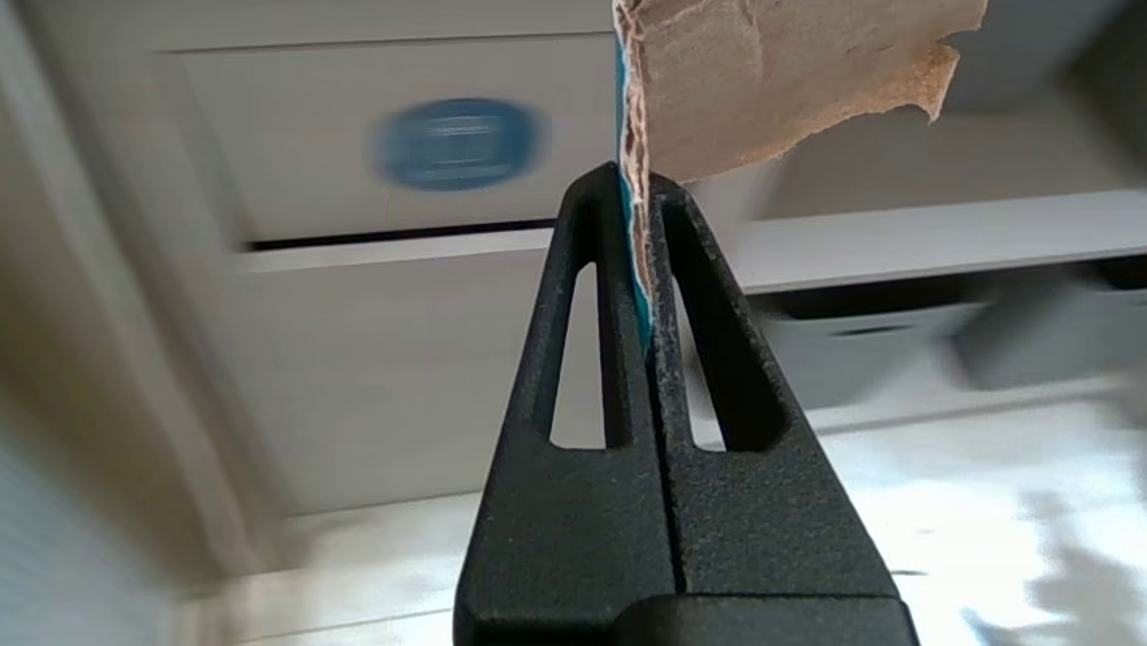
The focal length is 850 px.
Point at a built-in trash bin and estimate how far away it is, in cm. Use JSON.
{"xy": [1076, 319], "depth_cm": 97.8}
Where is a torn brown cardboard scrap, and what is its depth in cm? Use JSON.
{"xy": [797, 9], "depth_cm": 11.1}
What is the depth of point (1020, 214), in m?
0.819
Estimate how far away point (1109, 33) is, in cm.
86.8
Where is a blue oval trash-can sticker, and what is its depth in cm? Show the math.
Pixel: (456, 143)
Edge pixels: (379, 144), (535, 144)
Apparent size = 535 - 379 = 156 px
Physical size: about 9.5 cm
Distance = focal length * physical size / apparent size = 850 * 9.5 / 156 = 51.8 cm
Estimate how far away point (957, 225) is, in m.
0.804
